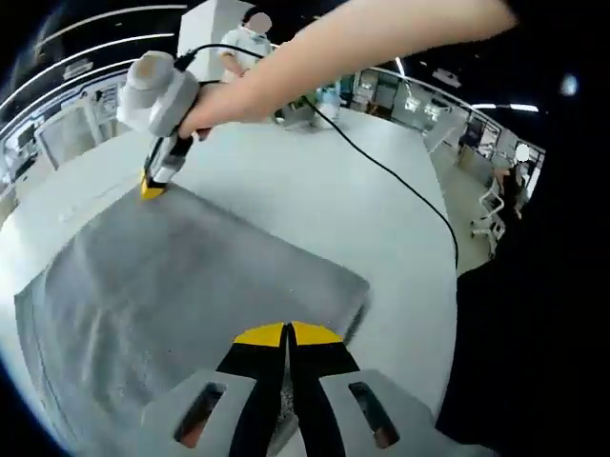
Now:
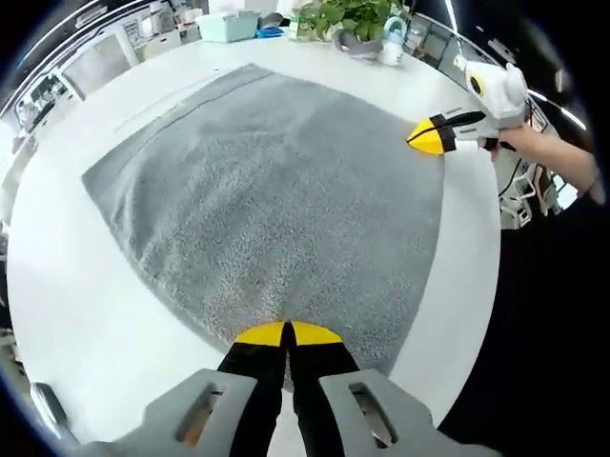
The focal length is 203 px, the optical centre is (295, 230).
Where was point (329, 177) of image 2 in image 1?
[207, 289]
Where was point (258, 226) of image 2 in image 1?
[143, 338]
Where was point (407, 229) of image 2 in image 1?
hidden
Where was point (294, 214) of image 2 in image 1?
[169, 330]
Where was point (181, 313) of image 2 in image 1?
[99, 396]
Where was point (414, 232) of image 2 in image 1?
hidden
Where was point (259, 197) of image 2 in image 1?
[145, 312]
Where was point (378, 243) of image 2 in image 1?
hidden
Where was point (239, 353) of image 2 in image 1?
on the gripper
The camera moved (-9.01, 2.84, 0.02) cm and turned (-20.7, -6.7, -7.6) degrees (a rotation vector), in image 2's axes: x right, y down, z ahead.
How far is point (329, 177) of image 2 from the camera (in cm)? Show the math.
Same point in image 1: (207, 289)
Lens distortion: too large to triangulate
Depth by eye ≈ 17.5 cm
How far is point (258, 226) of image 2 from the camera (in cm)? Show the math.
Same point in image 1: (143, 338)
Lens distortion: too large to triangulate
Depth by eye ≈ 14.7 cm
